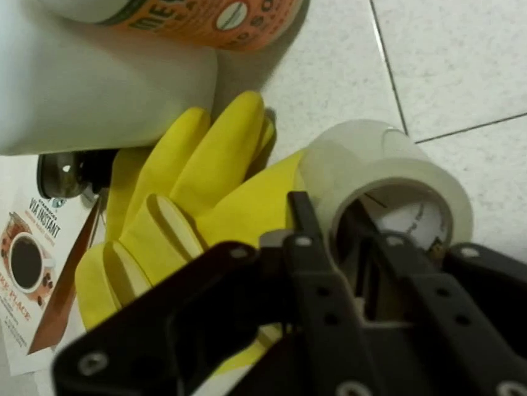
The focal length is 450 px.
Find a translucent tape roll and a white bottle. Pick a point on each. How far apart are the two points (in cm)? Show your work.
Translucent tape roll: pixel (365, 165), depth ≈ 14.8 cm
White bottle: pixel (36, 83), depth ≈ 17.2 cm
Offset in the image plane ≈ 12.2 cm
Depth offset = 17.2 - 14.8 = 2.4 cm
Total distance = √(offset in the image plane² + depth offset²) = √(12.2² + 2.4²) = 12.4 cm
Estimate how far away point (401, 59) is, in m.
0.203
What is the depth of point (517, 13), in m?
0.176
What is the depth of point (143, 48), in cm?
20.7
